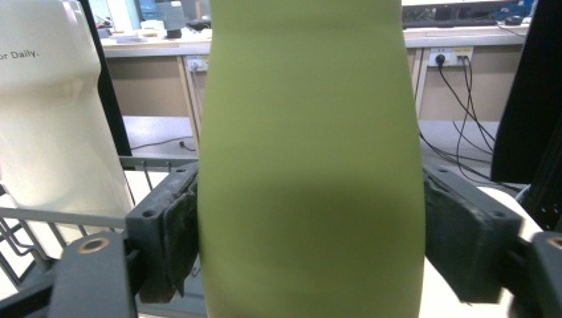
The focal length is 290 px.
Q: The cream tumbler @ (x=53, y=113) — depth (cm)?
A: 19.4 cm
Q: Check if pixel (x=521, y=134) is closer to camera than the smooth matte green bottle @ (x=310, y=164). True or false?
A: false
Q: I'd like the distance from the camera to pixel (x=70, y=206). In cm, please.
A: 22.1 cm
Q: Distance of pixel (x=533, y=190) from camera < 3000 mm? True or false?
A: true
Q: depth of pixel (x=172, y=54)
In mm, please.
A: 1517 mm
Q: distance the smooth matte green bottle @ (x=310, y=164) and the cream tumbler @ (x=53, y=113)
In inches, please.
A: 8.3 in
